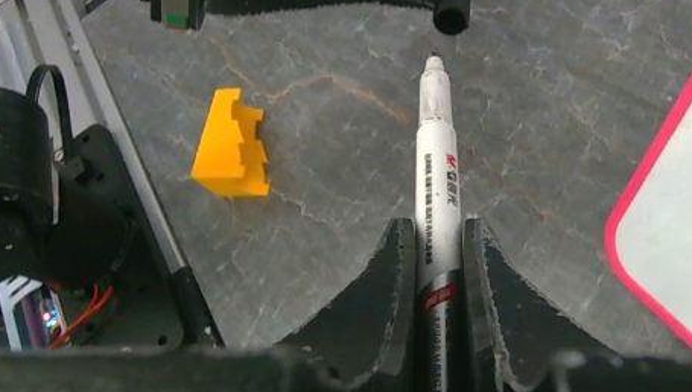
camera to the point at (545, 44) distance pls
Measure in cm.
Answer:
39 cm.
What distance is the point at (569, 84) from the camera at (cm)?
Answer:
38 cm.
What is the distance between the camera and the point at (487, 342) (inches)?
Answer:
3 in.
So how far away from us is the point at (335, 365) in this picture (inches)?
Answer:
3 in.
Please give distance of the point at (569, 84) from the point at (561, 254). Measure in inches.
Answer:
4 in.
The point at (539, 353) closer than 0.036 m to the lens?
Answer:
No.
